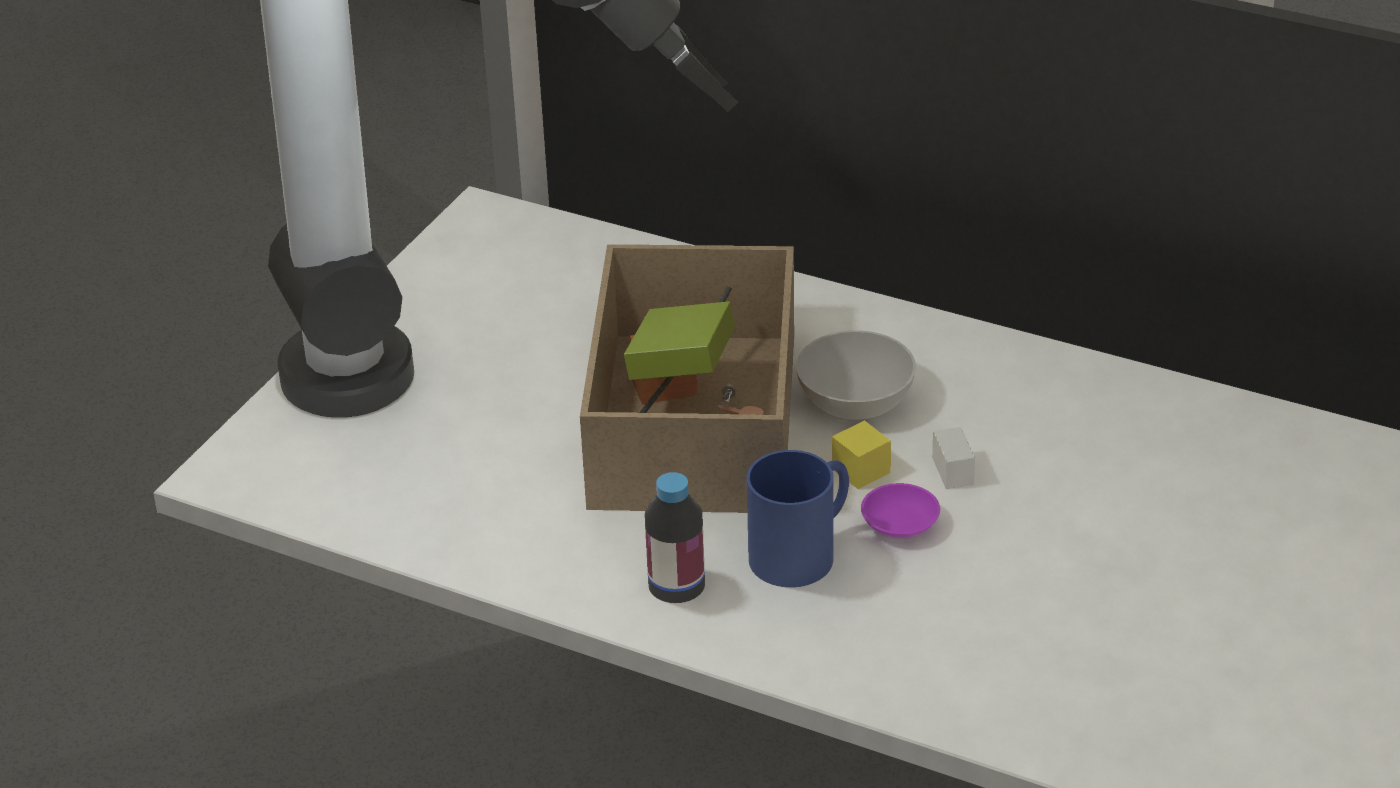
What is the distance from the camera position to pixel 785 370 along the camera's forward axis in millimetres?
2670

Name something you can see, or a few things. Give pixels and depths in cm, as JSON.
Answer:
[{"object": "mug", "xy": [793, 516], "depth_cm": 253.6}, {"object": "bowl", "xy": [900, 510], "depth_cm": 267.2}]

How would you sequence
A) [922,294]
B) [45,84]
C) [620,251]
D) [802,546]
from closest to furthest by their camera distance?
[802,546], [620,251], [922,294], [45,84]

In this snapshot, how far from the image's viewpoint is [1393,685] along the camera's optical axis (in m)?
2.460

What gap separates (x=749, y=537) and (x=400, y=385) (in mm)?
467

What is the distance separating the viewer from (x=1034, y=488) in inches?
106.29

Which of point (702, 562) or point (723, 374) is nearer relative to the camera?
point (702, 562)

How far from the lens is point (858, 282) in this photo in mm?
3243

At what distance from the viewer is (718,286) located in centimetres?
287.3

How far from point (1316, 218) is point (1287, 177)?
57 millimetres

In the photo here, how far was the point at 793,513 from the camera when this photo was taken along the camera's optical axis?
2.534m

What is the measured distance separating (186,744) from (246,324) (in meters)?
0.992

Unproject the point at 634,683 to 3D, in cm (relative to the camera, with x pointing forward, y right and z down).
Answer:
(375.5, -9.2, 40.8)

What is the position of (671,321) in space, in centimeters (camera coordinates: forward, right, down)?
(276.4, -3.0, -7.5)

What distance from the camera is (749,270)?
9.376 ft

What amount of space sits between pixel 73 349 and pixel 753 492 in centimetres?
218.5

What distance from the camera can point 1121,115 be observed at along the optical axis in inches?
115.49
